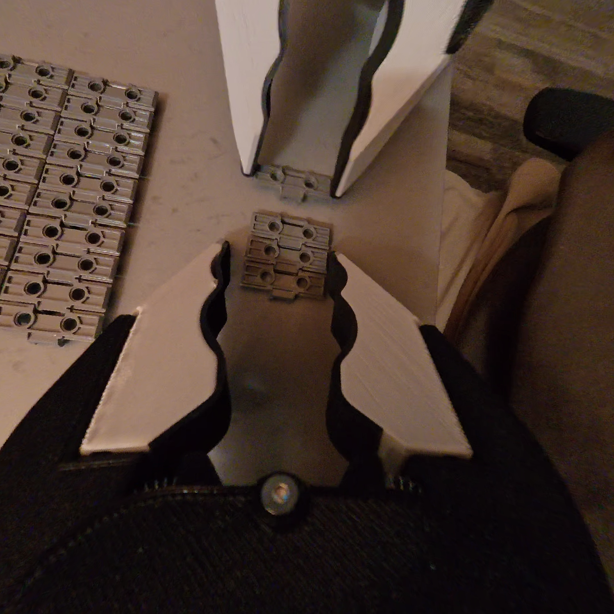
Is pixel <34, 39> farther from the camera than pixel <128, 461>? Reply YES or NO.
YES.
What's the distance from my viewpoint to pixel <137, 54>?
15.5 cm.
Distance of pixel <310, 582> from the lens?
4.6 cm.
